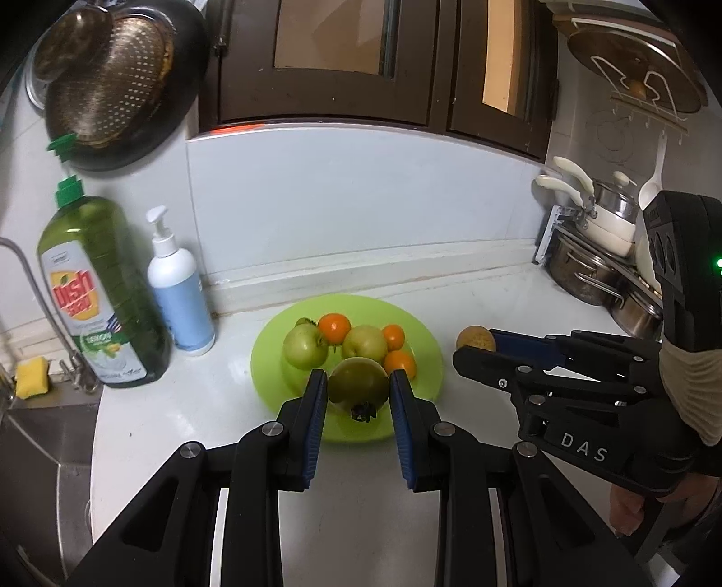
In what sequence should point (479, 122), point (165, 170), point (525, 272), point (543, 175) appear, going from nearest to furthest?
point (165, 170), point (479, 122), point (543, 175), point (525, 272)

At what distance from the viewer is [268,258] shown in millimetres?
375

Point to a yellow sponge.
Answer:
[32, 377]

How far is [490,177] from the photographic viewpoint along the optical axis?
16.95 inches

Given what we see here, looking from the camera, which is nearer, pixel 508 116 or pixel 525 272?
pixel 508 116

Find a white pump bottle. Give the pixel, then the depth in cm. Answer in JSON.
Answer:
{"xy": [178, 289], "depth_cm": 24.8}

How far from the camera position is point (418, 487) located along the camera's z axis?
6.2cm

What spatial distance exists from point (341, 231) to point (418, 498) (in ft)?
1.149

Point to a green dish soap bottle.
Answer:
(97,294)

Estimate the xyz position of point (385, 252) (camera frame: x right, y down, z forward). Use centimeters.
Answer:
(4.6, -8.9, 44.5)

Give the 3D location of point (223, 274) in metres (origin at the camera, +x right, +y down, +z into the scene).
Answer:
(-0.191, -0.045, 0.359)

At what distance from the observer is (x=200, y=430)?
23.3 cm

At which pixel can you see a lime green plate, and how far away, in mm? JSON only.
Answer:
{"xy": [419, 325], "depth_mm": 359}

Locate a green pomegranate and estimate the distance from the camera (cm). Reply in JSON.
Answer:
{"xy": [358, 384], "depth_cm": 10.8}

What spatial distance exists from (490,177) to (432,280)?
0.748 ft

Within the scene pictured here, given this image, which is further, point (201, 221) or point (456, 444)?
point (201, 221)

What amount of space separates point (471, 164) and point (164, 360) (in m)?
0.549

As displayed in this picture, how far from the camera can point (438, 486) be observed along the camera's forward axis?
0.063 metres

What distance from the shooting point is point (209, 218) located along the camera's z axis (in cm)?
30.5

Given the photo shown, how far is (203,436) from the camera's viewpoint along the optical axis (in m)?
0.228

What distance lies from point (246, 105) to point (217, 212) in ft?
0.530

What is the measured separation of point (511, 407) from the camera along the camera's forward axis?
11.04 inches
